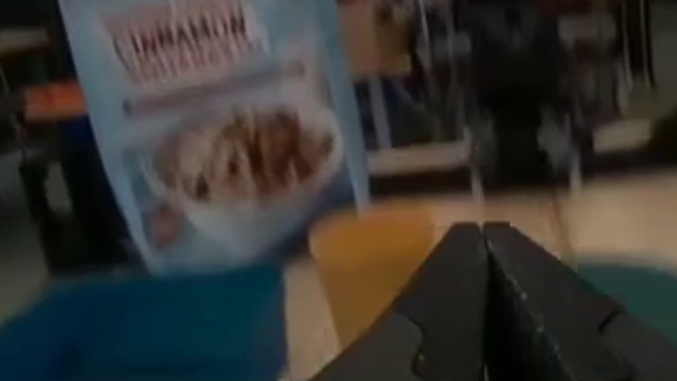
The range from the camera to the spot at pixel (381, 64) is 2.7 metres.
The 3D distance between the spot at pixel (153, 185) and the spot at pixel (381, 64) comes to 2.1 metres.
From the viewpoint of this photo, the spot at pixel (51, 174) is 3.1 metres away.
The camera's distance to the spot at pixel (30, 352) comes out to 0.5 metres.
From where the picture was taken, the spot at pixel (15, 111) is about 3.9 metres away.
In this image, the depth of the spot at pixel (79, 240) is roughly 3.2 metres.
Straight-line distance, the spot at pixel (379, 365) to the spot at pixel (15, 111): 4.2 metres.
